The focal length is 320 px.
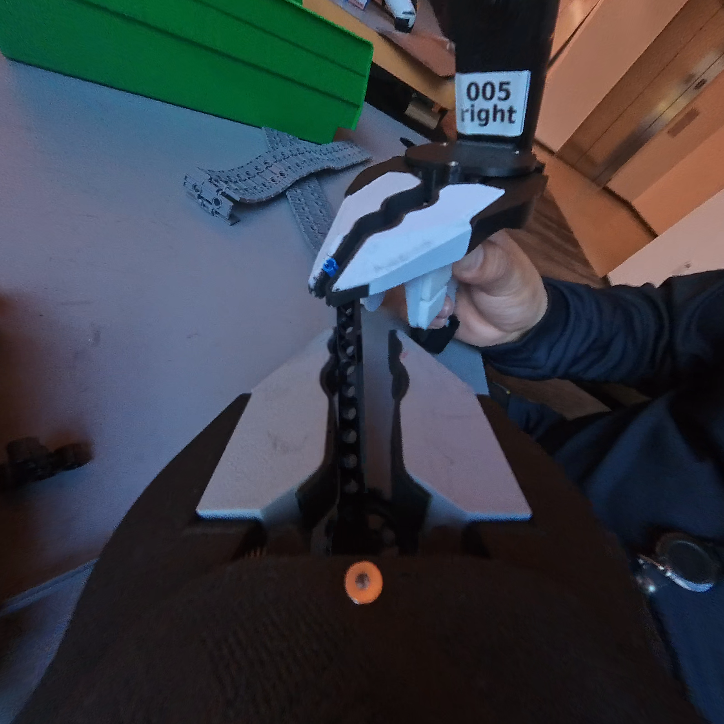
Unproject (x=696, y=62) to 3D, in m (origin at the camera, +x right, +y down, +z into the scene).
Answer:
(4.215, -3.769, 3.912)

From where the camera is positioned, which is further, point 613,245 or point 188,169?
point 613,245

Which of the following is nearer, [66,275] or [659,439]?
[66,275]

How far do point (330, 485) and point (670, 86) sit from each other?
6.800 metres

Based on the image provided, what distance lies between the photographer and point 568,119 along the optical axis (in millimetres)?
4567

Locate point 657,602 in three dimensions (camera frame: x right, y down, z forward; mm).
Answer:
(187, 152, 196)

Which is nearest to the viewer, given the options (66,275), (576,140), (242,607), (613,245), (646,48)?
(242,607)

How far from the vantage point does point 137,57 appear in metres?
0.254

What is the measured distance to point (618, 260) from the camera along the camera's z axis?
3196 millimetres

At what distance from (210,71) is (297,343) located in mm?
267

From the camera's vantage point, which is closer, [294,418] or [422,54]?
[294,418]

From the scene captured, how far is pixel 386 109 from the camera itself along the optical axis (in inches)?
21.91

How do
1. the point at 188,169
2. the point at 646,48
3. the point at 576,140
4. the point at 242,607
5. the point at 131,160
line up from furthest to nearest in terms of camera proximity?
the point at 576,140 > the point at 646,48 > the point at 188,169 > the point at 131,160 > the point at 242,607

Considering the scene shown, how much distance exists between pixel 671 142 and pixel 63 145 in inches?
259.42

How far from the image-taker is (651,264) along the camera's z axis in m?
2.369

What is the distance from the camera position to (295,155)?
11.80 inches

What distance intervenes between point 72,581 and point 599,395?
518mm

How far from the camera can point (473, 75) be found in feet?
0.542

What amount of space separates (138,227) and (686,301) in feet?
1.553

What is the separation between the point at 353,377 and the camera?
0.382 ft

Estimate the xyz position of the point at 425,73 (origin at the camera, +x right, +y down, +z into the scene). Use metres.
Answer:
(0.099, -0.449, 0.490)

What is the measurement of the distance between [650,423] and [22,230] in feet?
1.492

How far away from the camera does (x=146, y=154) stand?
23.9cm
